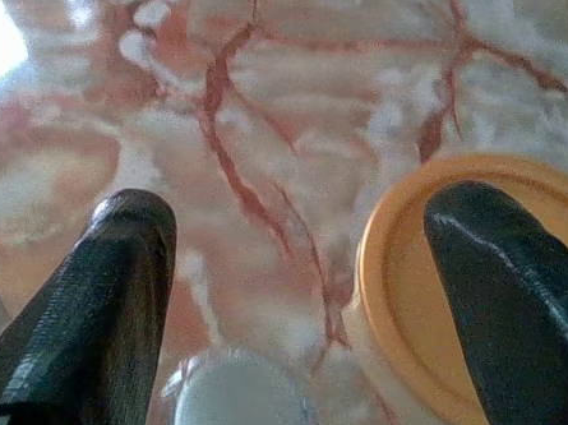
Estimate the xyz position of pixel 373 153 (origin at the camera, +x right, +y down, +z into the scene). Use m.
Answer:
(0.054, -0.036, 0.315)

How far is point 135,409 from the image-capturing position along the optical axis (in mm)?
82

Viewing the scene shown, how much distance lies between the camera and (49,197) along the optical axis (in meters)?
0.290

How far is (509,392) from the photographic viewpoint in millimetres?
78

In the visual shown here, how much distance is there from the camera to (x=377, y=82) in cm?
34.2

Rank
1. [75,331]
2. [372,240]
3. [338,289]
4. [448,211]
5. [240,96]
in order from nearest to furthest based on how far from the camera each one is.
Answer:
[75,331] < [448,211] < [372,240] < [338,289] < [240,96]

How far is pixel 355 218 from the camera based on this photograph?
294 millimetres

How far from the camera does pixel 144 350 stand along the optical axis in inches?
3.38

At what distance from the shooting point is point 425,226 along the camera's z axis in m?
0.106

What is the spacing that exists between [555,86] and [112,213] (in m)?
0.349

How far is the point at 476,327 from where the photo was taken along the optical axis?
0.292 ft

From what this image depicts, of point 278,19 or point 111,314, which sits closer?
point 111,314

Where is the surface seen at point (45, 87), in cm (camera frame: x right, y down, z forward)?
(-15.6, -8.2, 32.7)

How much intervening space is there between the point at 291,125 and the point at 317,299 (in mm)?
113

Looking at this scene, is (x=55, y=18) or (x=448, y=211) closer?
(x=448, y=211)

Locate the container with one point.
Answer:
(409, 310)

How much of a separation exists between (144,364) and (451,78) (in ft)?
1.041

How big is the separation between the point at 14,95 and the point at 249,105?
0.152 meters
